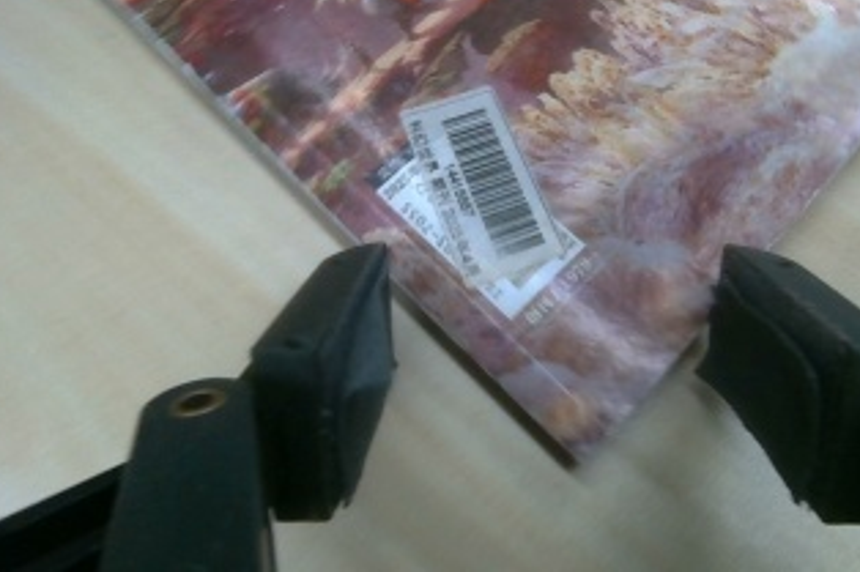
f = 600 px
Teleop here, how wide is the barcode label so I can set the jaws?
=> approx. 19 mm
the depth at the magazine?
=> approx. 124 mm
how far away is the barcode label from the camera in this shot
=> approx. 115 mm
